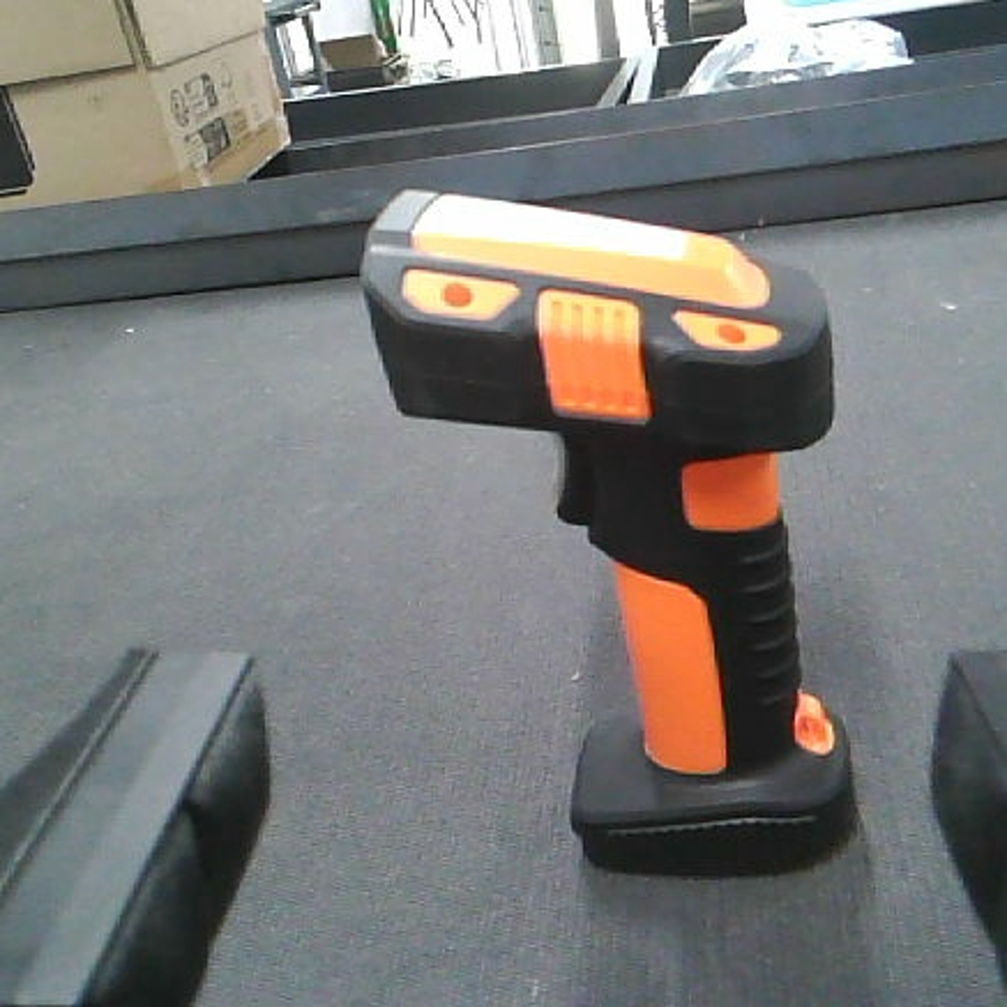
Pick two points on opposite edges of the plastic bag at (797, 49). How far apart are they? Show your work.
Physical size ≈ 27.2 cm
Opposite edges: (702, 62), (903, 35)
Size in the image = √((903 - 702)² + (62 - 35)²) = 203 px
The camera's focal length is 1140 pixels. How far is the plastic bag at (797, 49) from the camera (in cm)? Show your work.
Distance from the camera = focal length × physical size / size in the image = 1140 × 27.2 / 203 = 152.7 cm
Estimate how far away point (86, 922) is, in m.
0.08
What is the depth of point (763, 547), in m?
0.28
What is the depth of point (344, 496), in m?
0.55
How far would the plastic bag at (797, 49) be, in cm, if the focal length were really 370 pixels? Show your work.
Distance from the camera = focal length × physical size / size in the image = 370 × 27.2 / 203 = 49.6 cm
